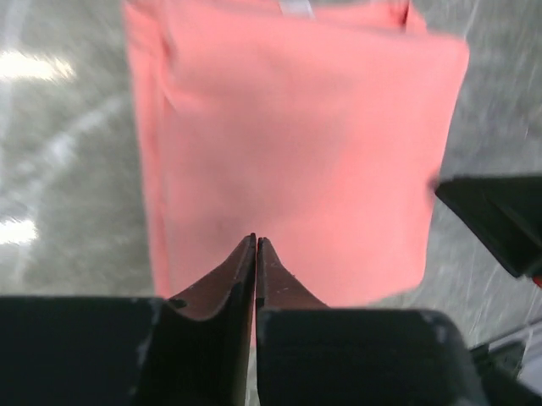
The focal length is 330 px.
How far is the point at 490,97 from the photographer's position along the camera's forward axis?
327 mm

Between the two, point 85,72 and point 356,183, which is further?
point 356,183

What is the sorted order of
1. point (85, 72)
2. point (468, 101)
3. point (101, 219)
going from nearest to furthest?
1. point (85, 72)
2. point (101, 219)
3. point (468, 101)

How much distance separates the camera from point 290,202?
0.223 meters

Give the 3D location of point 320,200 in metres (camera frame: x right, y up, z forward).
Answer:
(0.035, 0.004, 0.232)

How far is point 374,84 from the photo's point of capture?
219 mm

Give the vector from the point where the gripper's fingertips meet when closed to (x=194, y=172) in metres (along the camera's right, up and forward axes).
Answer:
(-0.038, 0.037, 0.045)

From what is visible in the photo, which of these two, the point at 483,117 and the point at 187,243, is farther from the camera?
the point at 483,117

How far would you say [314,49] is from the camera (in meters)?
0.195

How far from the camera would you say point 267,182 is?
0.698 ft

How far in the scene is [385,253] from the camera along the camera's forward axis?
0.883ft

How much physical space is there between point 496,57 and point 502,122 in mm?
68

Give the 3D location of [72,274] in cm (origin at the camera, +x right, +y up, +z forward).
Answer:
(-11.6, -4.1, 19.4)

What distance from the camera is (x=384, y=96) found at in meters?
0.225

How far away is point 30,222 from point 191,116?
0.104 m

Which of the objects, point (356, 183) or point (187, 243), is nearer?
point (187, 243)

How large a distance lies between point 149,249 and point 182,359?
0.576ft

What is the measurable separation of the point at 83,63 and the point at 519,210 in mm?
268

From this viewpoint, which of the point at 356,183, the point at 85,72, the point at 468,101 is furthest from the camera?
the point at 468,101

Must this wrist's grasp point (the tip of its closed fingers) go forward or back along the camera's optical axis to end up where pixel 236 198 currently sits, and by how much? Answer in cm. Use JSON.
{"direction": "forward", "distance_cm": 5.8}

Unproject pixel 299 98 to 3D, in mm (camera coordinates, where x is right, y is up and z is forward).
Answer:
(18, 66, 204)

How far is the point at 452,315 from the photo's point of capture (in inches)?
15.52

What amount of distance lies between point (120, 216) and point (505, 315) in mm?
513

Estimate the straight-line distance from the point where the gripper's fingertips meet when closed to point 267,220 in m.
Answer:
0.071

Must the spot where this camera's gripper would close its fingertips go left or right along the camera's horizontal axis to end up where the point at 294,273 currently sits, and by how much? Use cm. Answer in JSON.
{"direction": "right", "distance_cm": 2.4}

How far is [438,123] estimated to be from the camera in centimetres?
24.6

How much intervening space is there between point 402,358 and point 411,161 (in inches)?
9.58
